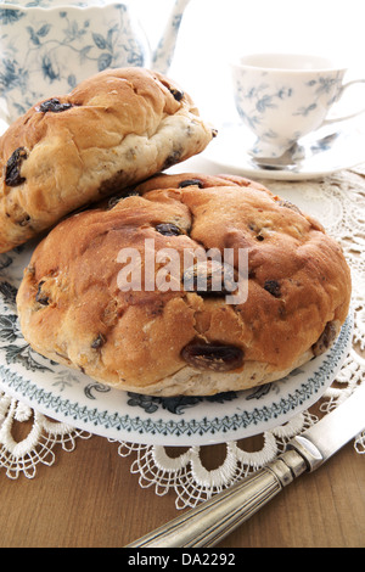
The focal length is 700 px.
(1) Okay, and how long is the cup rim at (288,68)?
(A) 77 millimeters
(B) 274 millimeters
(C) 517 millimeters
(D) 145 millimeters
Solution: (A) 77 millimeters
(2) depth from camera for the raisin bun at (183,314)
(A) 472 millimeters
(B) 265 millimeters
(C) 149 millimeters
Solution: (B) 265 millimeters
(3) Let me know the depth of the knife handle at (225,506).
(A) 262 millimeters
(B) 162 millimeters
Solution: (A) 262 millimeters
